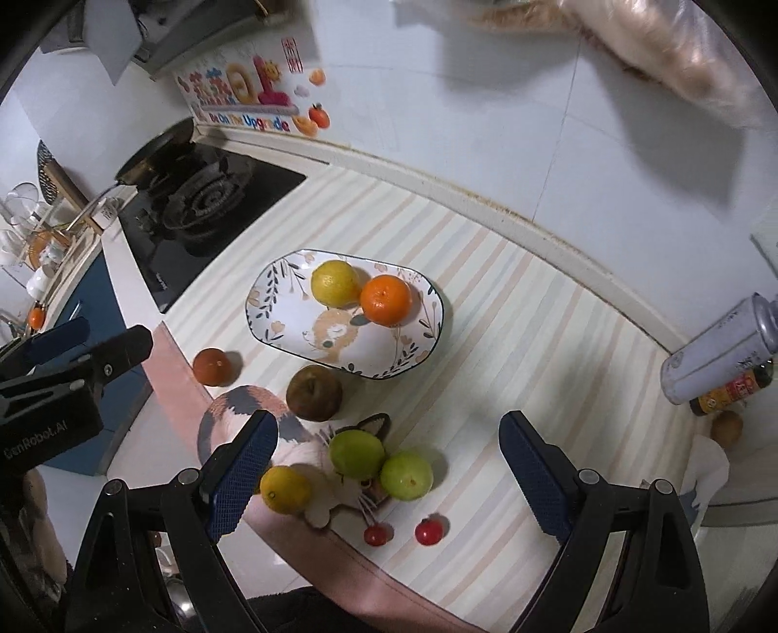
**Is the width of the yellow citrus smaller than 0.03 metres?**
No

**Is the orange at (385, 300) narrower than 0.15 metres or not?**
Yes

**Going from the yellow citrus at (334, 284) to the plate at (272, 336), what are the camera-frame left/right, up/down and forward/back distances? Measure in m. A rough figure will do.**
left: 0.09; down: 0.06; forward: 0.03

